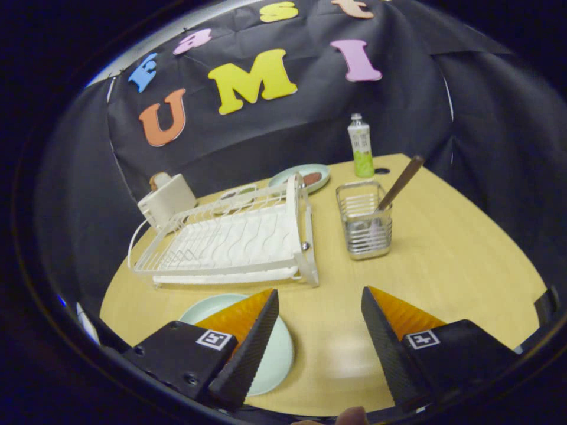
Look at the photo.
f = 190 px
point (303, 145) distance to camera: 76.4 cm
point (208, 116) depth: 71.2 cm
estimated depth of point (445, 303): 14.5 cm
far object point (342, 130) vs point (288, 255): Point (342, 130)
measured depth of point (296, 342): 18.5 cm
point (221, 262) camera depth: 36.8 cm
